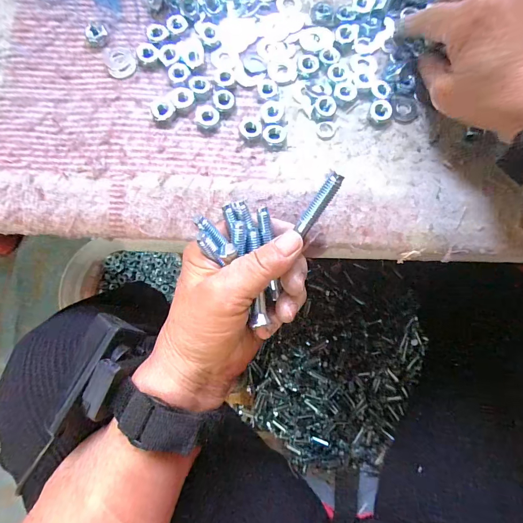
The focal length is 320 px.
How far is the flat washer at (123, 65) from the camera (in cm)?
24.3
